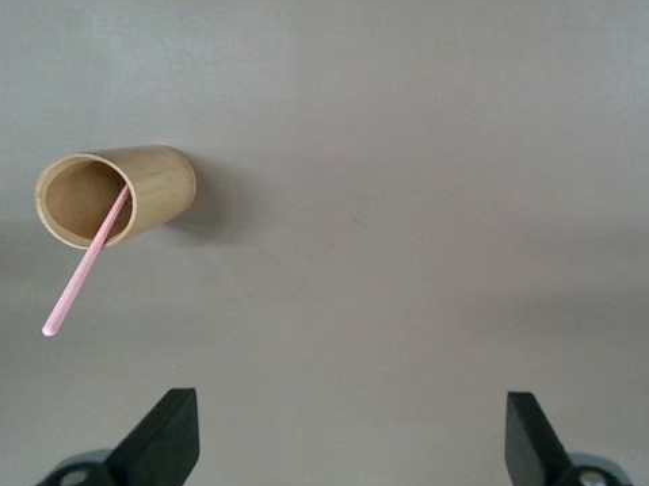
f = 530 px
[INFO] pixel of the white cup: White cup not visible.
[INFO] TCP centering move for the brown cup near (x=151, y=187): 19 centimetres left; 5 centimetres up.
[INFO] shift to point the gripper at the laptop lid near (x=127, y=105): Not visible.
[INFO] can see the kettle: No.
